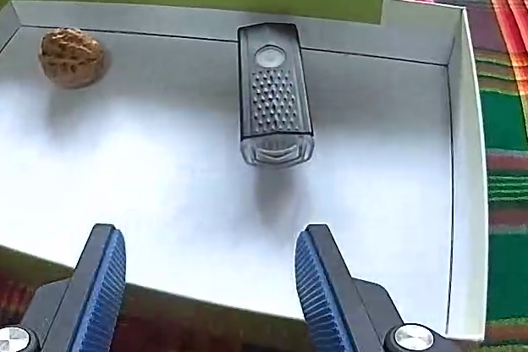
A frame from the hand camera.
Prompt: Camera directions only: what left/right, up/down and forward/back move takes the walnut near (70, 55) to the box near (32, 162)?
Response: Left 0.6 inches; down 1.9 inches; back 0.4 inches.

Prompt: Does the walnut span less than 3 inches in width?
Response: Yep.

